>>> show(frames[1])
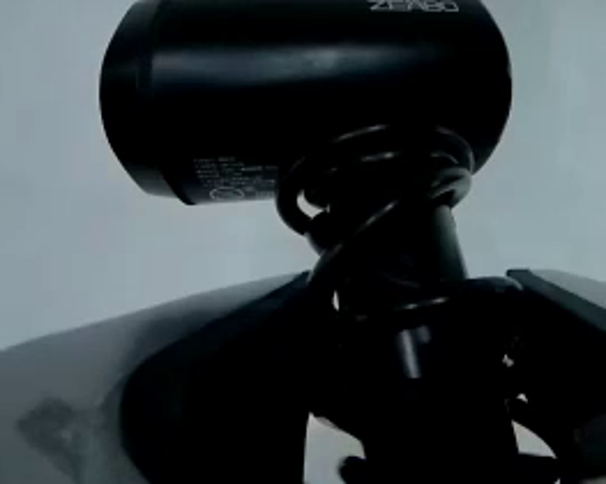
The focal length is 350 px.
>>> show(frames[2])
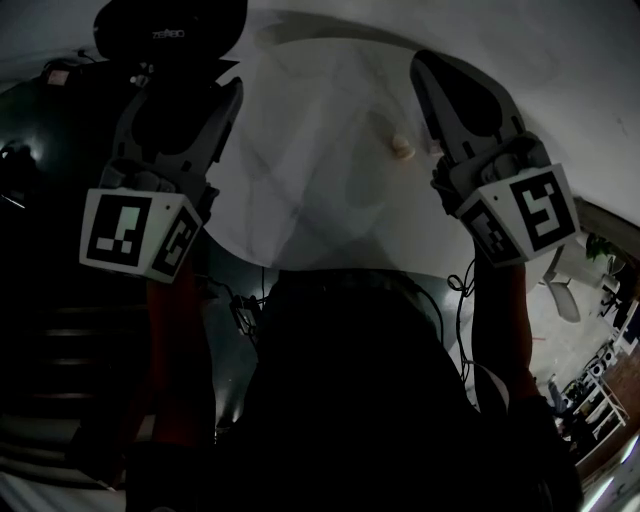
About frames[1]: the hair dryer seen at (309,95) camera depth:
10.2 cm
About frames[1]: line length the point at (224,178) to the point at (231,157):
0.9 cm
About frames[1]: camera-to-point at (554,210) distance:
38.1 cm
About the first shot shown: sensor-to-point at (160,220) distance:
36.7 cm
